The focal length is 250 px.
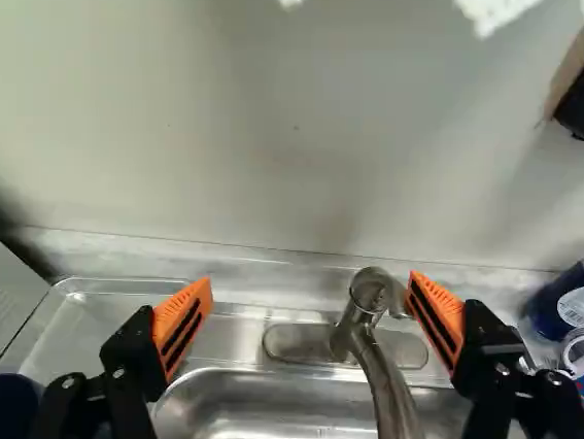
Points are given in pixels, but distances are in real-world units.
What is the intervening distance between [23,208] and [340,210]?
18.87 inches

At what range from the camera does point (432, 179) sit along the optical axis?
0.29m

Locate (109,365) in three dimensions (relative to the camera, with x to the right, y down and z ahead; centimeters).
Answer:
(-7.6, 6.1, 10.5)

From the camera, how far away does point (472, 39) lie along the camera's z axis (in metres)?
0.19

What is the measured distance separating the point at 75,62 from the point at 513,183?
48.1 cm

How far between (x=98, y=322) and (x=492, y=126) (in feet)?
1.99

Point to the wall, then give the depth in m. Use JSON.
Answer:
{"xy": [275, 122], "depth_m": 0.260}

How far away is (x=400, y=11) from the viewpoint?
18.7 centimetres

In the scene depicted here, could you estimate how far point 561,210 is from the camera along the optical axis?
0.30 metres

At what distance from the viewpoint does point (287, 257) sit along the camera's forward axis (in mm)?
404

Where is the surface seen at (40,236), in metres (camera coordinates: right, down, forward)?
(-0.402, 0.028, 0.412)

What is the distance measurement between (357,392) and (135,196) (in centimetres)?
44.6

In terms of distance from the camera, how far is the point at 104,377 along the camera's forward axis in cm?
10.5

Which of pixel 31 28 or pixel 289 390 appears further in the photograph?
pixel 289 390

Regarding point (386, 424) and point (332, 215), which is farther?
point (332, 215)

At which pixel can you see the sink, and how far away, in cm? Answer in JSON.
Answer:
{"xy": [265, 413], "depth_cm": 45.2}

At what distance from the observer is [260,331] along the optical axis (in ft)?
1.33

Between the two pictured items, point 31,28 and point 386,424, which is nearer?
point 386,424

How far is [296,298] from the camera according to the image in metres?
0.45
